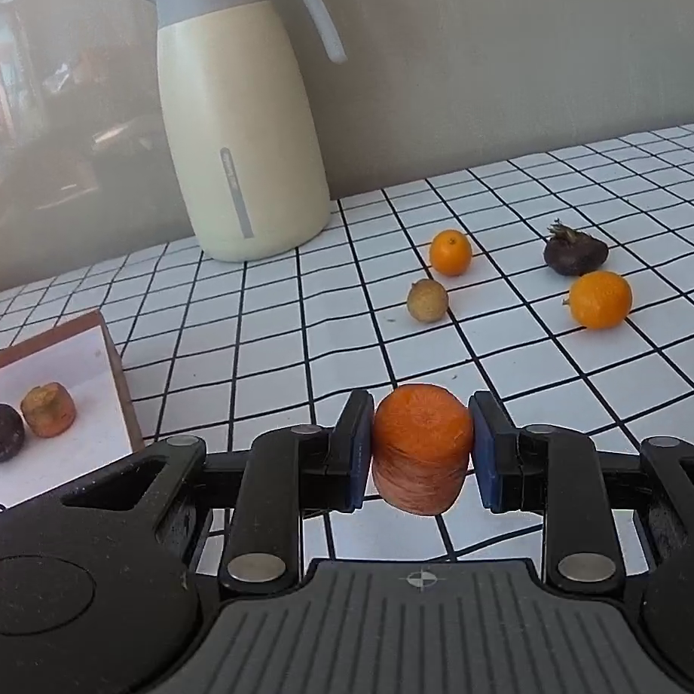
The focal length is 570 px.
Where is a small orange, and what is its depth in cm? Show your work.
Position in the image: (600, 298)
Edges: (600, 270), (600, 328)
Apparent span = 328 - 270 = 58 px
Real span ≈ 3.3 cm
Depth = focal length * real span / apparent span = 570 * 3.3 / 58 = 32.4 cm
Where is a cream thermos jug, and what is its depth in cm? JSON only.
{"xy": [232, 94], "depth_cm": 42.3}
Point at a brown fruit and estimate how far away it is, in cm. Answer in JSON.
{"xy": [47, 407], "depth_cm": 28.6}
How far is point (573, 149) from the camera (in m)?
0.62
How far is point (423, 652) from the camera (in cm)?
4.8
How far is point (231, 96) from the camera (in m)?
0.42
